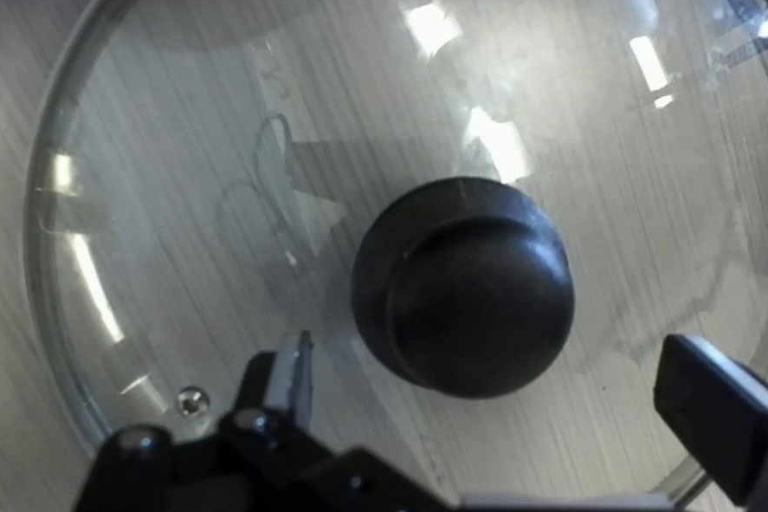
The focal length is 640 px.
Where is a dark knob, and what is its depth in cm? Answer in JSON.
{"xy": [462, 282], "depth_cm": 14.6}
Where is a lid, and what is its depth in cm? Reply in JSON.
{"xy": [278, 100], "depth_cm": 19.6}
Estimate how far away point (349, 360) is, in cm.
21.8
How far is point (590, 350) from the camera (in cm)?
22.3
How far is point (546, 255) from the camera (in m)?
0.15
